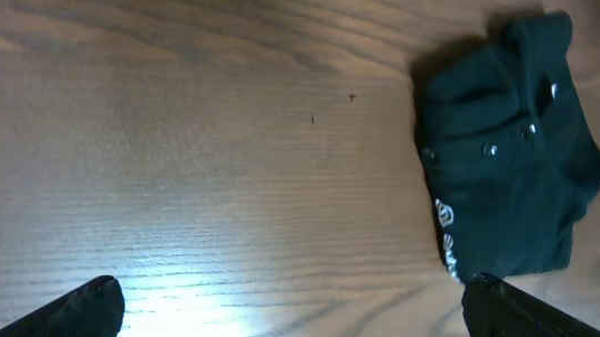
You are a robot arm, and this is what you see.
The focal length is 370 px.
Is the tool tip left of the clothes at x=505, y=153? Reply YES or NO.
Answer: YES
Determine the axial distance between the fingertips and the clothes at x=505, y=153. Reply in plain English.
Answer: Moving straight along its axis, the tool tip reaches the level of the clothes at x=505, y=153 after 185 millimeters.
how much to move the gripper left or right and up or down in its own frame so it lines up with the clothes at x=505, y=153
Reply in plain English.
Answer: The in-plane displacement from the gripper axis to the clothes at x=505, y=153 amounts to 163 millimeters to the right and 43 millimeters down.
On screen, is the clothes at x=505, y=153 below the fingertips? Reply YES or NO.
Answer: NO.
